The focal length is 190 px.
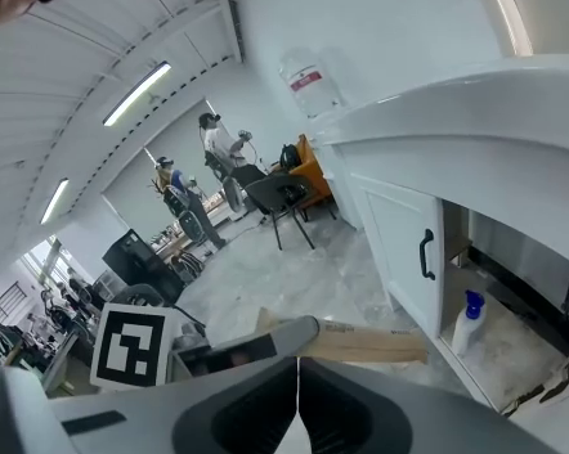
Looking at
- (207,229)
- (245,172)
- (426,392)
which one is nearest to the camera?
(426,392)

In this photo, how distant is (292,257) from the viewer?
164.9 centimetres

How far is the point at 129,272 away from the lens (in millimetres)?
2064

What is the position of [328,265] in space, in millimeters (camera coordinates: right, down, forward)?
(308, 265, 1305)

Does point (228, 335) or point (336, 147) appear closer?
point (336, 147)

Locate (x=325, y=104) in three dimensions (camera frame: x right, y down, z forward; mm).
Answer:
(256, -829, 1218)

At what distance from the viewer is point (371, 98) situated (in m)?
0.956

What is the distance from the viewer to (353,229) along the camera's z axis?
5.005ft

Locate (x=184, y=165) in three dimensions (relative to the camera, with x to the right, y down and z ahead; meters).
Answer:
(-2.144, -1.373, 4.012)

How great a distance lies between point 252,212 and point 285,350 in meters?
3.692

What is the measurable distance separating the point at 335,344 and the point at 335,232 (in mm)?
1524

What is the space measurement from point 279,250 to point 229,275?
0.646 meters

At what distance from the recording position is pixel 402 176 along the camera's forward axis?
289 millimetres

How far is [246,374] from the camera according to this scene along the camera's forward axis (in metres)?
0.071

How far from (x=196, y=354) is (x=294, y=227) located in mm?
2055

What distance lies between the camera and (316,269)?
1.341 m

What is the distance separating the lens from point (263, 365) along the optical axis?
81 mm

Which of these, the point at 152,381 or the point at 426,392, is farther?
the point at 152,381

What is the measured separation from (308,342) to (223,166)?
2763 millimetres

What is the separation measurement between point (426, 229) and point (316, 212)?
1.894m

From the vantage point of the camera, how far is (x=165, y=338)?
0.110 metres

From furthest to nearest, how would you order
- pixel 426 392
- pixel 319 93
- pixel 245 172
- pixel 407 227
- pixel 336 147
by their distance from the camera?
1. pixel 245 172
2. pixel 319 93
3. pixel 336 147
4. pixel 407 227
5. pixel 426 392
